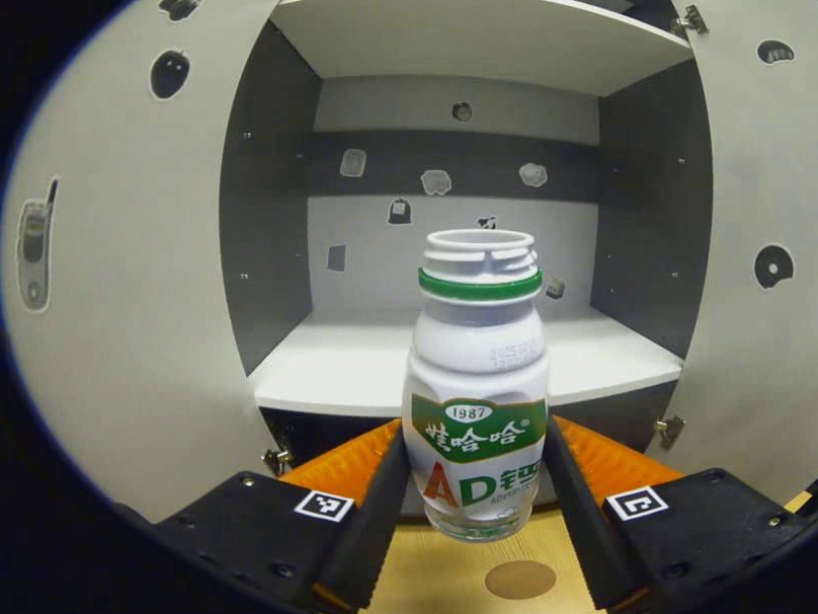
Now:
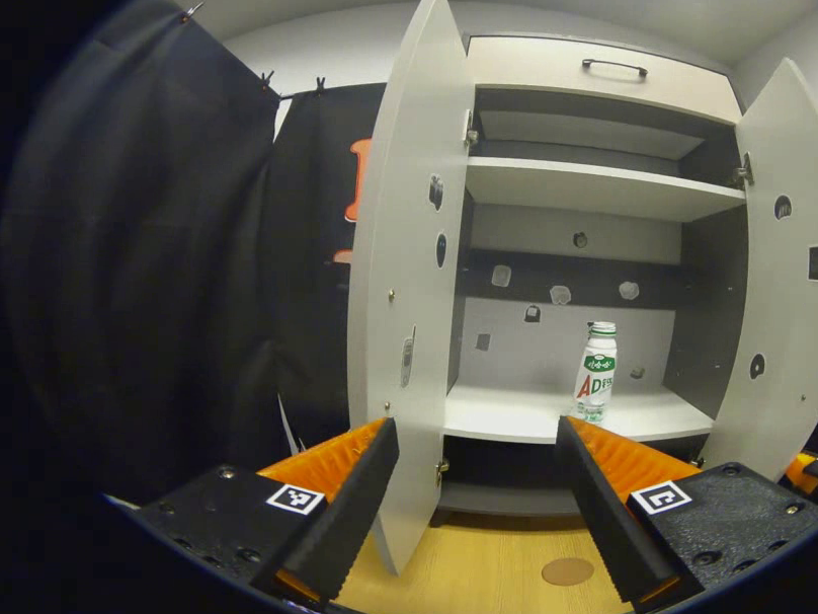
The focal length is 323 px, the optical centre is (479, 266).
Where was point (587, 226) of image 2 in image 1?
[472, 95]
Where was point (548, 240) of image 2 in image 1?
[417, 114]
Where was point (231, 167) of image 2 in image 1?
out of view
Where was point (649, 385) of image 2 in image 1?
[574, 307]
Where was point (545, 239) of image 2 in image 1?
[413, 113]
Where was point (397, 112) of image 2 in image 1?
out of view
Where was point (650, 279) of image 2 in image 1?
[561, 160]
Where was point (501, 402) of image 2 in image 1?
[359, 341]
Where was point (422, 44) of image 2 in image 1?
out of view
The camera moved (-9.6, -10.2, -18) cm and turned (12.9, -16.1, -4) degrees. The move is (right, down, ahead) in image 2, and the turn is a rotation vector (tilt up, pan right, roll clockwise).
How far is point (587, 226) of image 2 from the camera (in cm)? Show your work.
Same point in image 1: (472, 95)
Lens distortion: too large to triangulate
Depth by eye ≈ 69.6 cm
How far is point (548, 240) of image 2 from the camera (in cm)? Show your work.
Same point in image 1: (417, 114)
Lens distortion: too large to triangulate
Depth by eye ≈ 70.1 cm
